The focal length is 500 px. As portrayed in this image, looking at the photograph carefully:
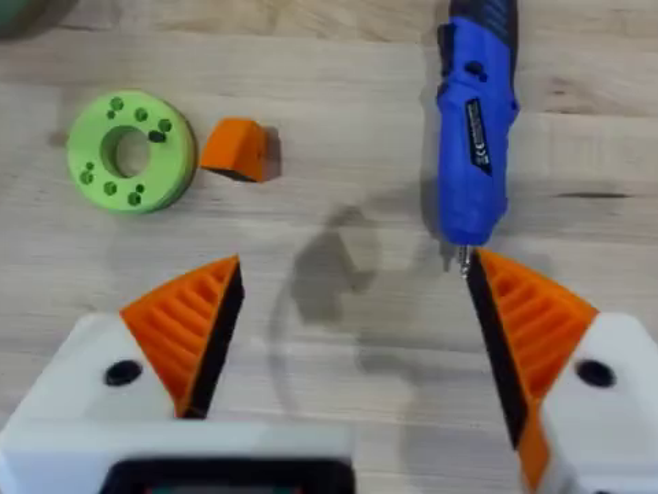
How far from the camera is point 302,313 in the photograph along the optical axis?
37.9 cm

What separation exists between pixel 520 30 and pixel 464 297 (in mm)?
199

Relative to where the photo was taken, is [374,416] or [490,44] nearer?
[490,44]

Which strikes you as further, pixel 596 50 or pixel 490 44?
pixel 596 50

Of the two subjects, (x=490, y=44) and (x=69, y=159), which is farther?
(x=69, y=159)

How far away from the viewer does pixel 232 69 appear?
1.231ft

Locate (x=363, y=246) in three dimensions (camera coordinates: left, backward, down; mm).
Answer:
(-26, -373, -1)

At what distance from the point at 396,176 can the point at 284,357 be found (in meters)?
0.16

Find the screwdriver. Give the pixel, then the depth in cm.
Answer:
(473, 131), 32.3 cm

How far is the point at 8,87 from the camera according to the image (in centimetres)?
38.8

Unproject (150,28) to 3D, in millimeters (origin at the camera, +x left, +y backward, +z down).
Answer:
(134, -379, -165)

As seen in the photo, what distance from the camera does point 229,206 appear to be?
0.38m

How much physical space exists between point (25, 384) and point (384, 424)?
0.916ft

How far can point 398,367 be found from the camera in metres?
0.38

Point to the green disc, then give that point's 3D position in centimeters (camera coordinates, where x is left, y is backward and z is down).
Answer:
[130, 151], at (14.9, -38.0, -7.2)

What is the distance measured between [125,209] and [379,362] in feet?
0.71

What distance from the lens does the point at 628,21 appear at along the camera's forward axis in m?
0.35

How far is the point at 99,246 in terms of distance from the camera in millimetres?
388

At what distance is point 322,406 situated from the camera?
0.38m
